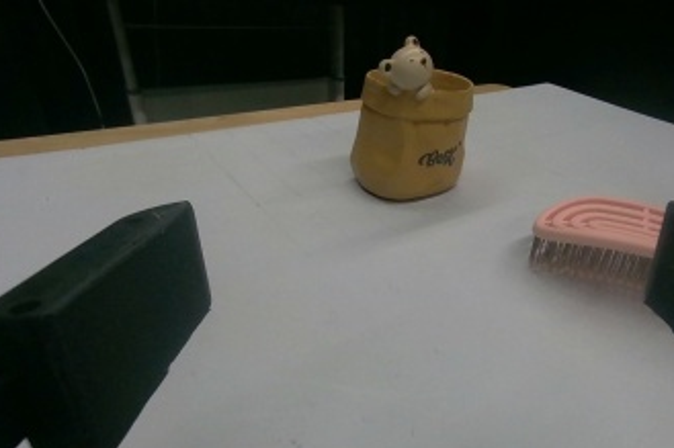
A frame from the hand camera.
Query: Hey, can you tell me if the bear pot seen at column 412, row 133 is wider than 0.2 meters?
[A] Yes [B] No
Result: [B] No
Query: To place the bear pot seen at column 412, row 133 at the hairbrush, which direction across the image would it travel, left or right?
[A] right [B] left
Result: [A] right
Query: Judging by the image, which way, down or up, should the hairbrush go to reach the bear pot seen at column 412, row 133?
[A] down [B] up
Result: [B] up
